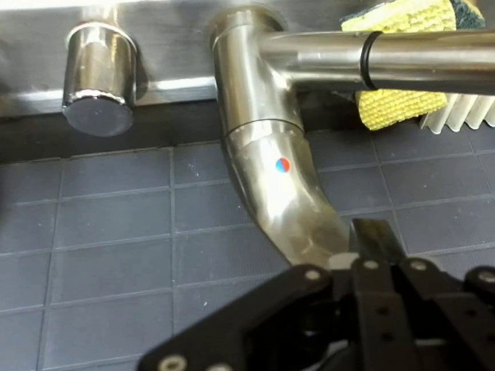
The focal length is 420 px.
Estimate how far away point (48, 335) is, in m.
0.314
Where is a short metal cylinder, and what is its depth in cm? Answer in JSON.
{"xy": [100, 86], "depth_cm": 25.8}
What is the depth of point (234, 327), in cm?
9.7
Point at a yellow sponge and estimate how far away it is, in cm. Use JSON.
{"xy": [401, 16], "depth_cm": 26.7}
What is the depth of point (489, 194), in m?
0.390
